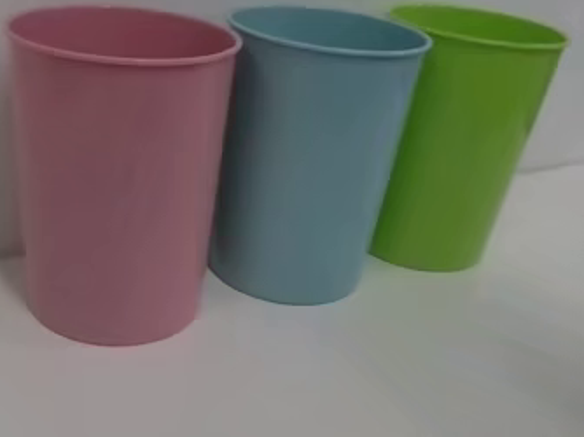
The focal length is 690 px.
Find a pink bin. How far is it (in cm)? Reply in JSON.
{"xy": [116, 182], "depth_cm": 47.0}
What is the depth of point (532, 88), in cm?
60.1
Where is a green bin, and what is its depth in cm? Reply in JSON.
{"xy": [464, 138], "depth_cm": 61.7}
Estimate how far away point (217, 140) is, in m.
0.498
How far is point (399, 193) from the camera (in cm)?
66.1
